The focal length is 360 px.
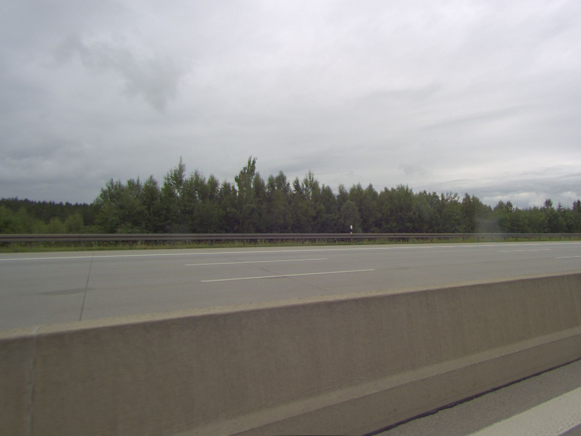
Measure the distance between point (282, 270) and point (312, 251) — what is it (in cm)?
610

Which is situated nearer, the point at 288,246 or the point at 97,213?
the point at 288,246

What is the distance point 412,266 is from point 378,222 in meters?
60.6

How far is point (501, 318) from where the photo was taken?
3.38 m

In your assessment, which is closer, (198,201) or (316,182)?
(198,201)

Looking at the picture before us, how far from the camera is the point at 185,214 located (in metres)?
53.4

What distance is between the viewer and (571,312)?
4.00 metres

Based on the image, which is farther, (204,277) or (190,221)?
(190,221)

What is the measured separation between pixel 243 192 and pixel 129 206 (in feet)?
51.9

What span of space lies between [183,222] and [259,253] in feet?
130

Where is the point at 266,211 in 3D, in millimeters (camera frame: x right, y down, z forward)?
(-3940, -1110, 60618)

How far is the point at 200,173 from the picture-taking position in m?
58.5

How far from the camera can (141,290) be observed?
324 inches

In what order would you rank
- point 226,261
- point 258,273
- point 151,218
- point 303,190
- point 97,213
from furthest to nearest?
1. point 303,190
2. point 151,218
3. point 97,213
4. point 226,261
5. point 258,273

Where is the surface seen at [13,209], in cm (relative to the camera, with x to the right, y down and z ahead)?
(-4061, -124, 5577)

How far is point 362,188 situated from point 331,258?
63.8 metres

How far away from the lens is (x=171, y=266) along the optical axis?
12048 millimetres

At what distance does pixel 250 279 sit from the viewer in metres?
9.70

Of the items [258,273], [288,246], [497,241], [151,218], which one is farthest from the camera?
[151,218]

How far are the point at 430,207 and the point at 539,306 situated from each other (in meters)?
75.2

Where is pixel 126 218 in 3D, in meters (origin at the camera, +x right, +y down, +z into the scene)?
(-22.13, 0.02, 50.14)

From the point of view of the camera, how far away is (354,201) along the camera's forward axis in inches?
2669

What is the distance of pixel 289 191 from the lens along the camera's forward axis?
74.0 metres
